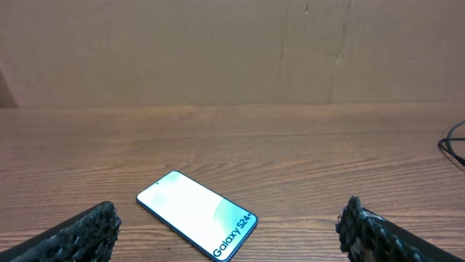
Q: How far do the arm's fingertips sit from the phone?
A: 21.1 centimetres
